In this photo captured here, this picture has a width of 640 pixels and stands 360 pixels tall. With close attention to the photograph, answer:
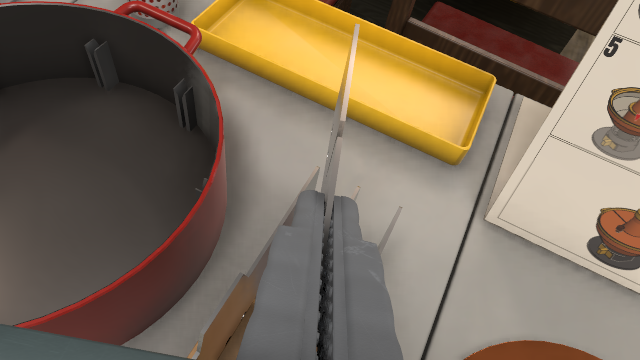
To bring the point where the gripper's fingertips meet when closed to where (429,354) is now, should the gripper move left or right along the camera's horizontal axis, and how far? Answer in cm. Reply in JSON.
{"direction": "right", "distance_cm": 8.4}

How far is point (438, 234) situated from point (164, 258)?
24.4 cm

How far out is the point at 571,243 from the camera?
415 mm

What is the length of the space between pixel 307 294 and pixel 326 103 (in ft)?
1.249

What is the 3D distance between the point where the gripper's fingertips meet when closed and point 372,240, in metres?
0.211

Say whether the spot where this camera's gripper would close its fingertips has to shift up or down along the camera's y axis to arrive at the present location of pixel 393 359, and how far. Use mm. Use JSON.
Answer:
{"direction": "down", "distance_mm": 22}

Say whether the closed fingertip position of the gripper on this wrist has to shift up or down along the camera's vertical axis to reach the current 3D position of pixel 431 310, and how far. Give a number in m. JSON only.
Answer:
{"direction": "down", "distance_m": 0.090}

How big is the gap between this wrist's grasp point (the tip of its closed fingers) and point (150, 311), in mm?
186

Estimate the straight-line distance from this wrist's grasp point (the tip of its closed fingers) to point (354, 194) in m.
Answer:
0.131

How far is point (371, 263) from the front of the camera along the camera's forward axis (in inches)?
5.69

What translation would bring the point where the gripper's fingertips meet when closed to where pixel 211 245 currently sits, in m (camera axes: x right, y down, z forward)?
(-0.089, 0.035, 0.163)

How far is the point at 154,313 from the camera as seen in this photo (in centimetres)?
33.4

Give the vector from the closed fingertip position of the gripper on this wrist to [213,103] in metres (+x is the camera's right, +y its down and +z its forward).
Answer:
(-0.086, -0.078, 0.158)

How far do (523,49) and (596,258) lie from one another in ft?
2.641

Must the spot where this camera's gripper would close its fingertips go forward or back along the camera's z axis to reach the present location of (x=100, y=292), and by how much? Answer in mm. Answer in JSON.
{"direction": "forward", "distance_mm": 57}

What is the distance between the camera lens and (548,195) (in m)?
0.408

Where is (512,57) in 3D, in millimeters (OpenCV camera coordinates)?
(442, -281, 1063)

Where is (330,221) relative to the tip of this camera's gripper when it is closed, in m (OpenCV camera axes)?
(0.002, -0.001, -0.029)

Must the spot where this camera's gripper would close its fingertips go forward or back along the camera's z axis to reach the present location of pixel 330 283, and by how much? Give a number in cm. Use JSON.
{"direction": "back", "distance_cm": 7.1}

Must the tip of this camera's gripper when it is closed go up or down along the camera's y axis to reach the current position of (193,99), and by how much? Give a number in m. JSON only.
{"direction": "up", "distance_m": 0.090}
